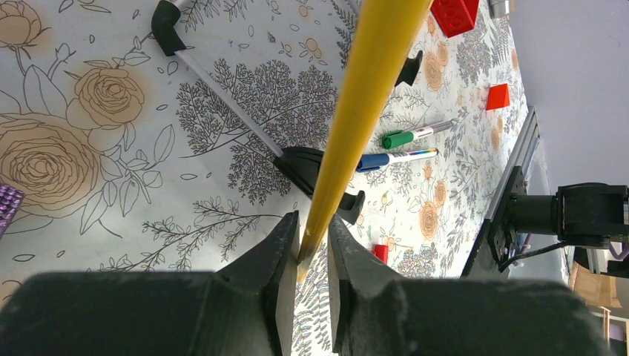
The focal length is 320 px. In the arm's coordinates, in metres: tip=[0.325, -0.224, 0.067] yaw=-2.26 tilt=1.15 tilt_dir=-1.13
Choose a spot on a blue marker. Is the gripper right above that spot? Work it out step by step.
Blue marker: pixel (372, 162)
Spot straight below the gripper: (246, 219)
Error right in the picture ≈ 0.112 m
Error up in the picture ≈ 0.046 m
Picture right, in the arm's axes = (cos(yaw), sin(yaw)) = (cos(-2.26), sin(-2.26)) = (-0.636, -0.772)
Picture up, in the arm's axes = (-sin(yaw), cos(yaw)) = (0.772, -0.636)
Move = error right × picture right + error up × picture up = 0.112 × (-0.636, -0.772) + 0.046 × (0.772, -0.636) = (-0.036, -0.116) m
Goal = tip + move = (0.325, -0.224) + (-0.036, -0.116) = (0.289, -0.340) m
Length of the move = √((-0.036)² + (-0.116)²) = 0.121 m
Lined up (within 0.02 m)? 0.121 ≥ 0.02, so no
